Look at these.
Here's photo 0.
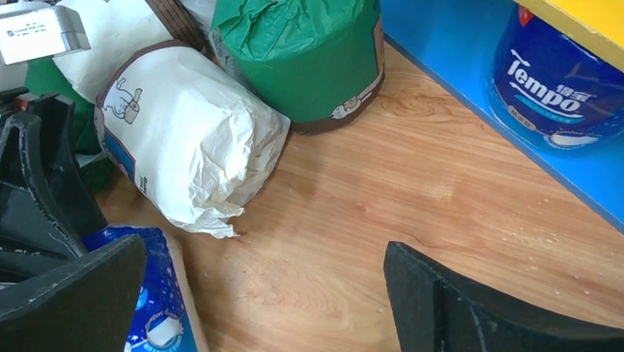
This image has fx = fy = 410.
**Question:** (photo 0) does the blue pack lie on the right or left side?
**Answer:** right

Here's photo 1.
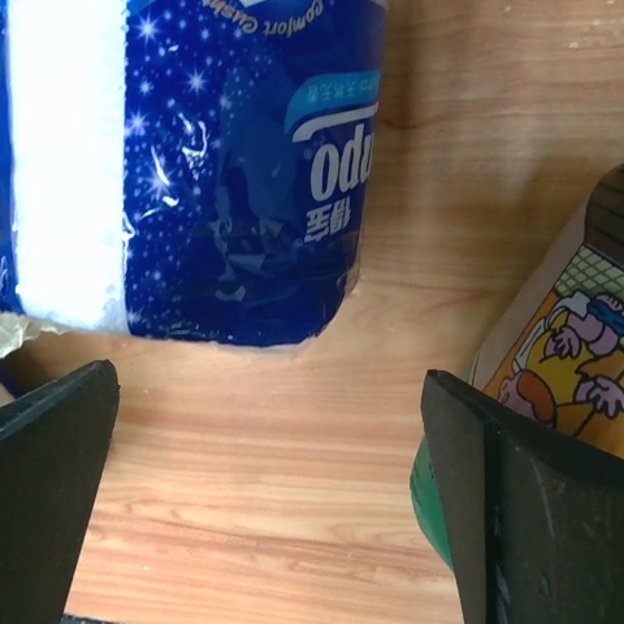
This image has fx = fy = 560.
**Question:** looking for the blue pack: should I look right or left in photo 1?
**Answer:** left

